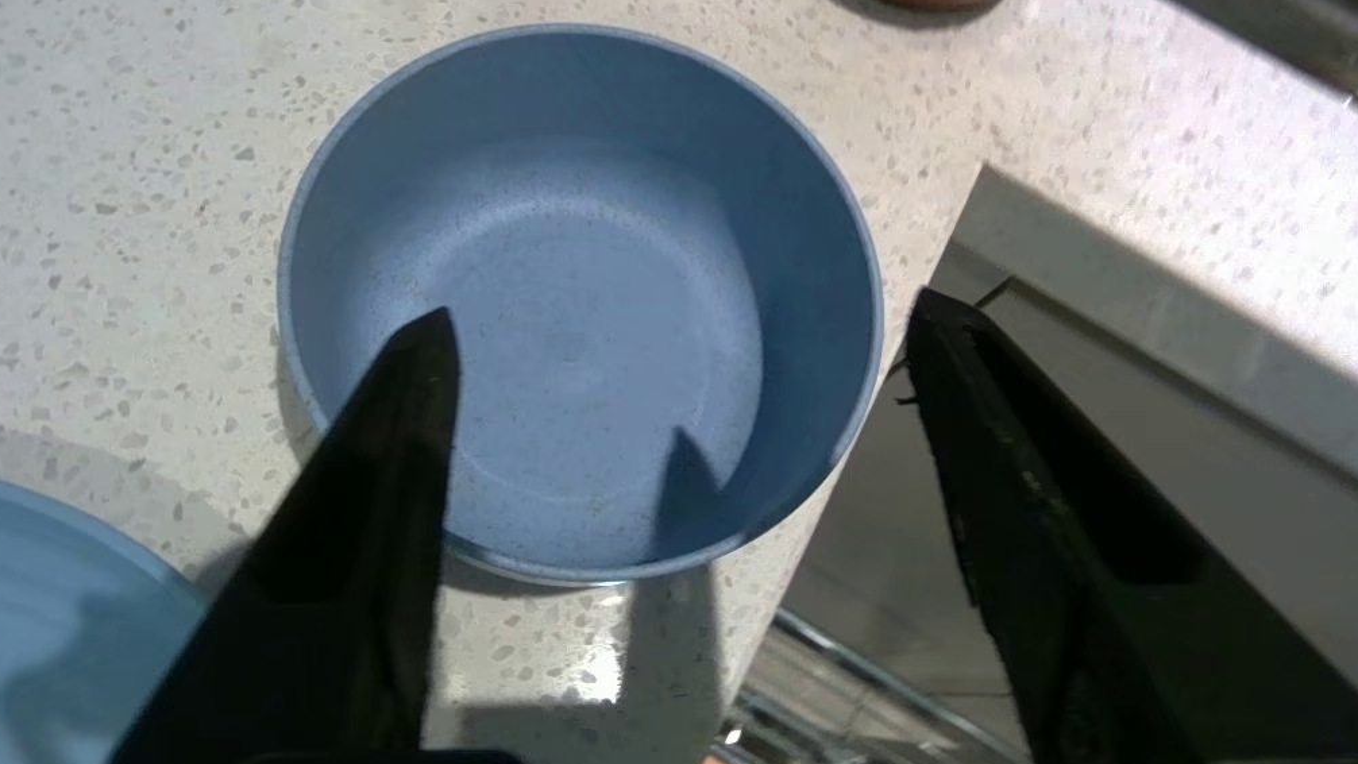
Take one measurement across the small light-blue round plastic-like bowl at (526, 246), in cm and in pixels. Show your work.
Actual size ≈ 12.6 cm
Opposite edges: (362, 97), (807, 500)
Size in pixels = √((807 - 362)² + (500 - 97)²) = 600 px
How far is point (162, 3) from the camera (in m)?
0.252
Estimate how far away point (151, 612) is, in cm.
17.2
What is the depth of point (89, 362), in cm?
21.3
